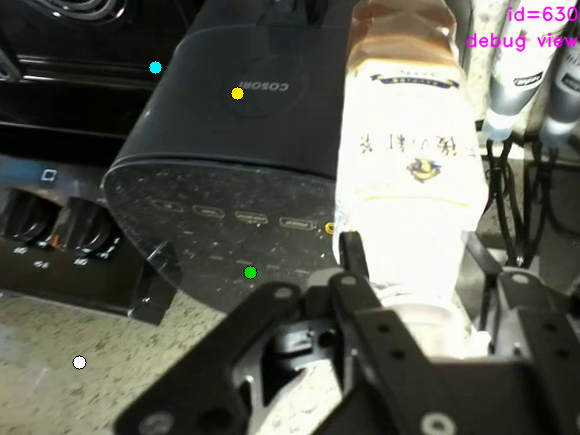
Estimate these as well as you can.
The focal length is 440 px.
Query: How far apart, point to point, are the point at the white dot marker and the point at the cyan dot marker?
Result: Roughly 35.4 centimetres
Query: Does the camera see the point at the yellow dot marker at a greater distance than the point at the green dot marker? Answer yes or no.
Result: No
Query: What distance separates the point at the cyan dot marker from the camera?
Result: Roughly 54.6 centimetres
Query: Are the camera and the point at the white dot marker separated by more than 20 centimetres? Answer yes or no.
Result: Yes
